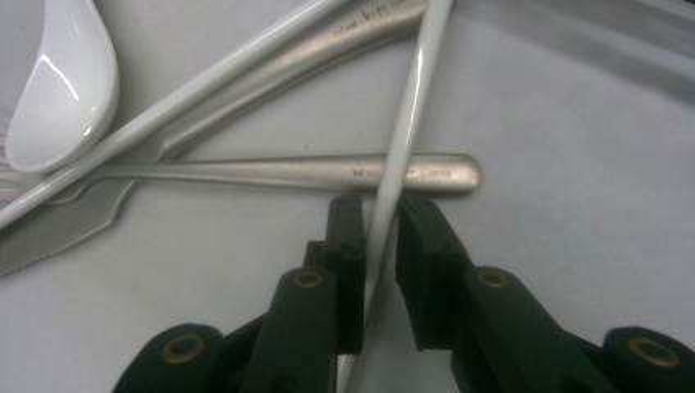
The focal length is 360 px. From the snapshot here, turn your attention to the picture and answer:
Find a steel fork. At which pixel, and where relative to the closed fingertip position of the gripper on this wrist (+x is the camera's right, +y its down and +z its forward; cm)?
(328,172), offset (-1.5, -1.4, -0.1)

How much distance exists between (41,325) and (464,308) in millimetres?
153

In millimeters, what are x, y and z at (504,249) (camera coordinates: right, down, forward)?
(47, 16, 107)

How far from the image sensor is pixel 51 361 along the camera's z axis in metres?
0.130

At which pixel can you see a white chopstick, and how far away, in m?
[405, 138], 0.106 m

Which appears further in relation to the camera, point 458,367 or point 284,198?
point 284,198

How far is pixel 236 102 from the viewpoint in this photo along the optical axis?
0.397 ft

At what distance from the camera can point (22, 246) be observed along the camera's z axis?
13.2cm

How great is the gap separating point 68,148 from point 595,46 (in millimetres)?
165

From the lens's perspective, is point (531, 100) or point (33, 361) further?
point (33, 361)

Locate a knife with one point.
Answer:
[51, 230]

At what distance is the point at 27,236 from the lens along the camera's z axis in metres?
0.132

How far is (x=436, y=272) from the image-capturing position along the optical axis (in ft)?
0.226

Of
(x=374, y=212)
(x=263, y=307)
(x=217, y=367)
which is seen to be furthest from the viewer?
(x=263, y=307)

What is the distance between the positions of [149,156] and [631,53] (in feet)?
0.516

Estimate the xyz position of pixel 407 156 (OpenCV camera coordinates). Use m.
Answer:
(0.017, -0.012, 0.102)

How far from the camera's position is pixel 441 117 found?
0.370ft

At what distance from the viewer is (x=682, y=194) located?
0.327ft

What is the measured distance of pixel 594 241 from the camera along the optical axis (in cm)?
10.3

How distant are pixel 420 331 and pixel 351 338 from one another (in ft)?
0.048
